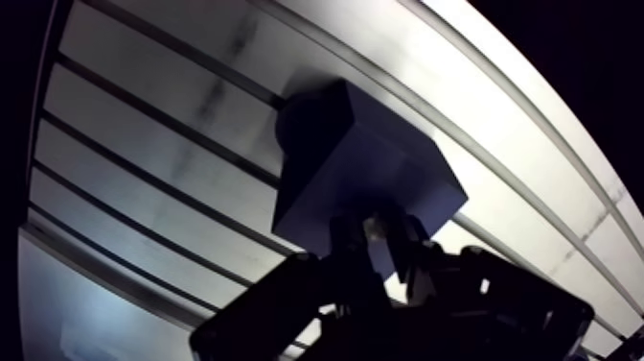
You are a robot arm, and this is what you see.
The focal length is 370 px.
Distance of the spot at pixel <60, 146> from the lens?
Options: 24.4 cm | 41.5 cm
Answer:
24.4 cm
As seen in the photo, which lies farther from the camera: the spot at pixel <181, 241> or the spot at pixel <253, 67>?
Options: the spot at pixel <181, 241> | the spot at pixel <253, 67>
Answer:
the spot at pixel <181, 241>
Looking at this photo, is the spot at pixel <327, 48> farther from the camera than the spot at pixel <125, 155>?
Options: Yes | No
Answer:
No
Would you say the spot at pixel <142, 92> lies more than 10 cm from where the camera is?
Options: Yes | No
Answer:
Yes
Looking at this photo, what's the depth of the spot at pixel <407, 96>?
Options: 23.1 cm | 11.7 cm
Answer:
23.1 cm
